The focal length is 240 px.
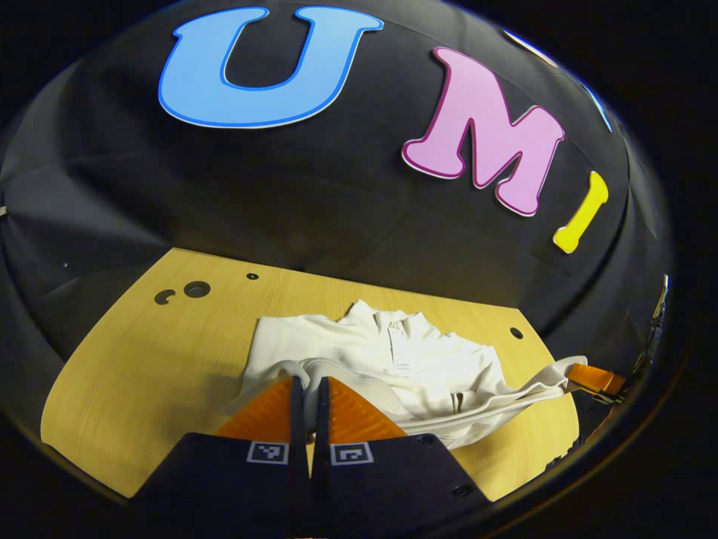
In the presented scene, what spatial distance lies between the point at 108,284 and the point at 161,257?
195 millimetres

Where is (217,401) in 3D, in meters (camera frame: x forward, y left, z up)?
(0.229, 0.176, -0.200)

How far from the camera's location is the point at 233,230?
0.441m

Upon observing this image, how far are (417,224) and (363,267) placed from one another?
16.9cm

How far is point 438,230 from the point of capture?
44.2cm

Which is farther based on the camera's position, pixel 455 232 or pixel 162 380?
pixel 455 232

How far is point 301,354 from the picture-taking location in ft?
1.128

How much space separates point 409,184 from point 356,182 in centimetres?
9.0

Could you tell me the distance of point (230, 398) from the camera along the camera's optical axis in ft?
0.793

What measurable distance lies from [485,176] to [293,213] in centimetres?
36.5

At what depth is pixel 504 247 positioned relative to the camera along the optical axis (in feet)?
1.531

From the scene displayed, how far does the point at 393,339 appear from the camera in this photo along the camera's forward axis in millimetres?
431

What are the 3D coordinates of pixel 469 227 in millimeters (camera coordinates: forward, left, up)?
(433, -221, 93)

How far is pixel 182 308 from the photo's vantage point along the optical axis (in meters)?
0.344

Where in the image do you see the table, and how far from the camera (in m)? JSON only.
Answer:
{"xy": [149, 359], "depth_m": 0.230}

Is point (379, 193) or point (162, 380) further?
point (379, 193)

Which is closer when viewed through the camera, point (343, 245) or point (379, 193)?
point (379, 193)

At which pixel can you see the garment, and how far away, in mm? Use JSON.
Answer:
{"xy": [404, 367], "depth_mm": 377}

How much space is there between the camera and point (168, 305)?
335 mm
